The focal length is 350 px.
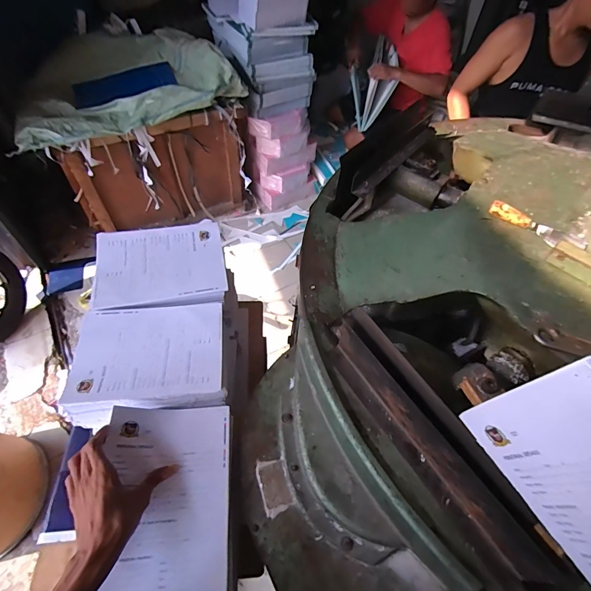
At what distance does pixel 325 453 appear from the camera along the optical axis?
527mm

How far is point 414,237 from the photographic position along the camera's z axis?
0.67 m

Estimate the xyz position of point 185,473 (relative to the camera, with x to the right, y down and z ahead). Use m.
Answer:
(-0.163, 0.263, 0.509)

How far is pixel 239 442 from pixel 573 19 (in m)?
1.74

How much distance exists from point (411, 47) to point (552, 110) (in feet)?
4.18

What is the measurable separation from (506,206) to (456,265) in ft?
0.56

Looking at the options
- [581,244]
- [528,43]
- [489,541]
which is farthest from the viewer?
[528,43]

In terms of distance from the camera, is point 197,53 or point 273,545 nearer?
point 273,545

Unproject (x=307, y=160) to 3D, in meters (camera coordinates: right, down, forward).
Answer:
(0.070, -0.795, 2.079)

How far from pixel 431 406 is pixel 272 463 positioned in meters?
0.26

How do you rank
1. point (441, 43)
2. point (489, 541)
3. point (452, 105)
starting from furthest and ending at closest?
point (441, 43)
point (452, 105)
point (489, 541)

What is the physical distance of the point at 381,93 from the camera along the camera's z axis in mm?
1999

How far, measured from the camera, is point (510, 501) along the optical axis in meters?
0.38

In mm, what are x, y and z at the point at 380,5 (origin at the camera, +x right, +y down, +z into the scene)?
(465, -1593, 1958)

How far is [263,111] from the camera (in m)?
1.79

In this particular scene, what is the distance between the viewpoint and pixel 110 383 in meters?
0.57

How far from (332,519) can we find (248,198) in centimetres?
193.4

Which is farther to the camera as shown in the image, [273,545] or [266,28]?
[266,28]

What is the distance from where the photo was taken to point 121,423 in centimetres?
52.2

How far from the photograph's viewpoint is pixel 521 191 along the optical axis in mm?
722

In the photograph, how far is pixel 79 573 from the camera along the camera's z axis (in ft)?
1.24

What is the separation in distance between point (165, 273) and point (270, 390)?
324 millimetres
